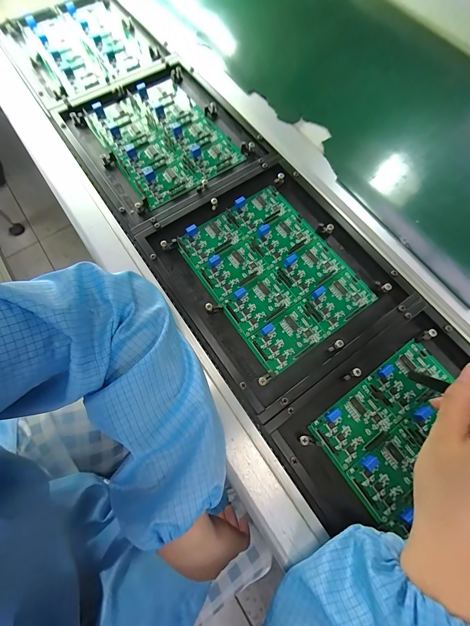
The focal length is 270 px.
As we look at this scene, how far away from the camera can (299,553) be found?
0.234m

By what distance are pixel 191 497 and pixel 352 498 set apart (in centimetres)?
15.3

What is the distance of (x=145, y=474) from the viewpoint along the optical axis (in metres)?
0.229

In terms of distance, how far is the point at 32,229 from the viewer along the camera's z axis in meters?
1.081

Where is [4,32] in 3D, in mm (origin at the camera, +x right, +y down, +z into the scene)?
(-370, -452, 405)

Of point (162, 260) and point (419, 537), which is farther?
point (162, 260)

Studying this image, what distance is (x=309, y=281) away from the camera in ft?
1.048

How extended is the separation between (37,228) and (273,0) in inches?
43.59

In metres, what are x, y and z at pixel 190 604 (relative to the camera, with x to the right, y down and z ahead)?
(-0.062, 0.410, 0.392)

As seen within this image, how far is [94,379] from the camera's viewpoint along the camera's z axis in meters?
0.202

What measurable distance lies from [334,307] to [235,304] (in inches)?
4.51

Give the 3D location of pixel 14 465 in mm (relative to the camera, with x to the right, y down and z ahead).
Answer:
(-210, 145, 256)

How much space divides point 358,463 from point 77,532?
39.9 centimetres

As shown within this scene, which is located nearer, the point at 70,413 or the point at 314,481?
the point at 314,481

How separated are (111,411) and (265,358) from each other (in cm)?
15.7

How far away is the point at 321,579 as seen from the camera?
8.18 inches

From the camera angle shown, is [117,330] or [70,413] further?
[70,413]

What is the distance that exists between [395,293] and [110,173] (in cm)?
39.2

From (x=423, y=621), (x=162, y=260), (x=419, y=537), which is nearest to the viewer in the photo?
(x=423, y=621)

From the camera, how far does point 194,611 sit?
392 millimetres

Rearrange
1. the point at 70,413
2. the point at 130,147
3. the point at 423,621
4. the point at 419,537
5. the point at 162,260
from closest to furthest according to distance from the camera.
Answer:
1. the point at 423,621
2. the point at 419,537
3. the point at 162,260
4. the point at 130,147
5. the point at 70,413

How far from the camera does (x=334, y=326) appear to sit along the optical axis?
1.003ft

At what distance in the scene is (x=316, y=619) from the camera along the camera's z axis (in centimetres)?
20.6
